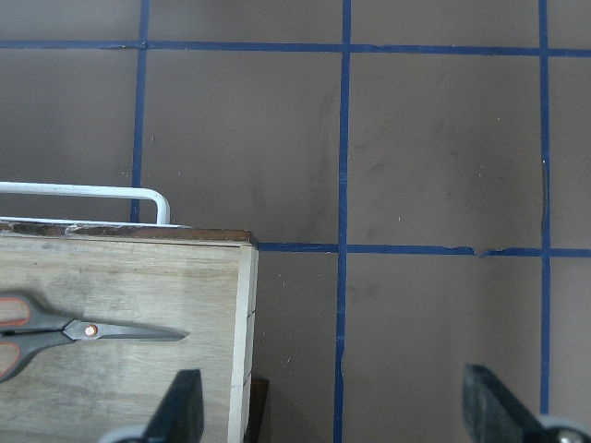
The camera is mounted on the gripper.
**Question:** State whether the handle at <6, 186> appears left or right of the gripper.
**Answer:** Left.

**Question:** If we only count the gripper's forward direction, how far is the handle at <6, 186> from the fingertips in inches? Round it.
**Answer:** 8 in.

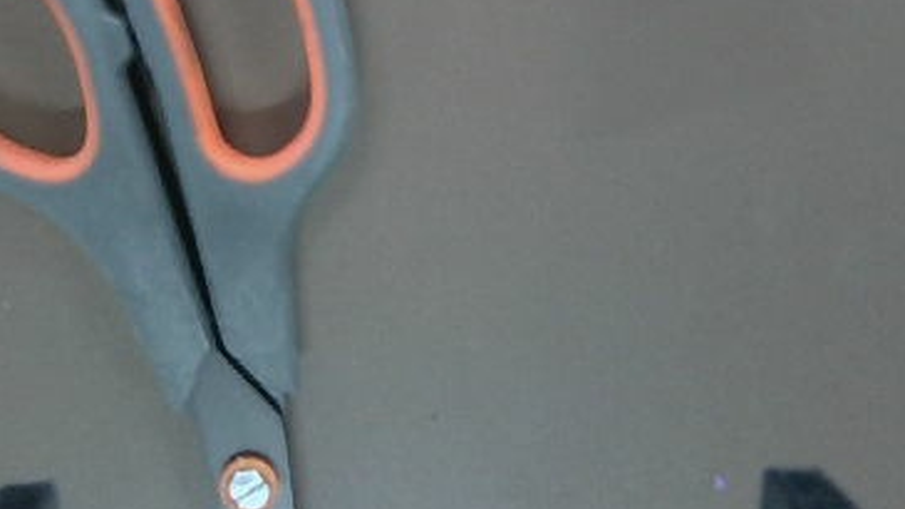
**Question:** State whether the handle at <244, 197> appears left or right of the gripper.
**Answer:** Left.

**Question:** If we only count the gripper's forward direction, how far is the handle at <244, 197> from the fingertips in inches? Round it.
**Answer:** 1 in.

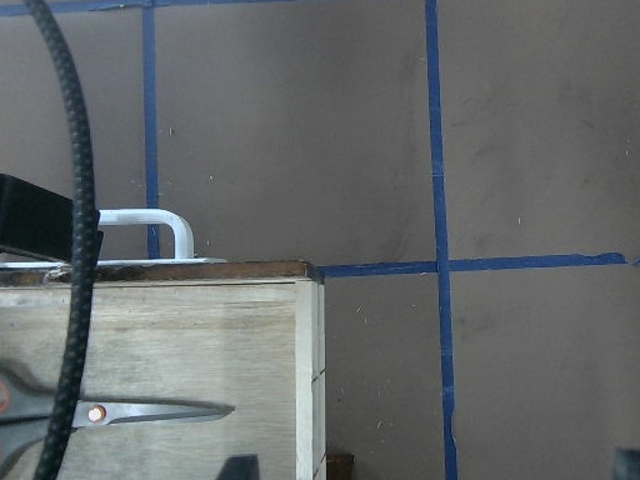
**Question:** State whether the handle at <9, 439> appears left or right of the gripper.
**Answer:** Left.

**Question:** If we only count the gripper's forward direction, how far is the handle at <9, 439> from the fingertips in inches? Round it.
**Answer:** 7 in.

